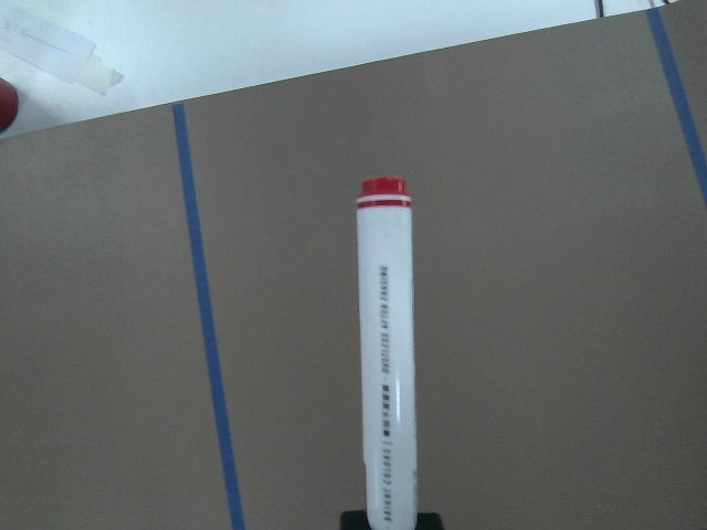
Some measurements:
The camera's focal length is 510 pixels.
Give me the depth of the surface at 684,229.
38.9 cm
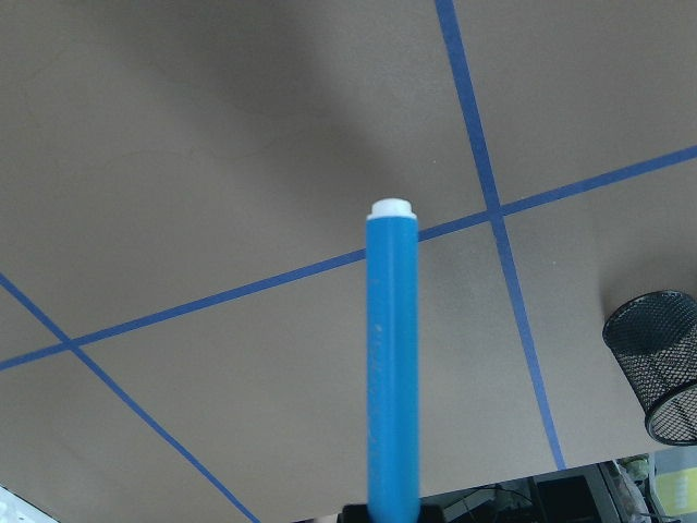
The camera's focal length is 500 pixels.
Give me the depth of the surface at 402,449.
12.7 cm
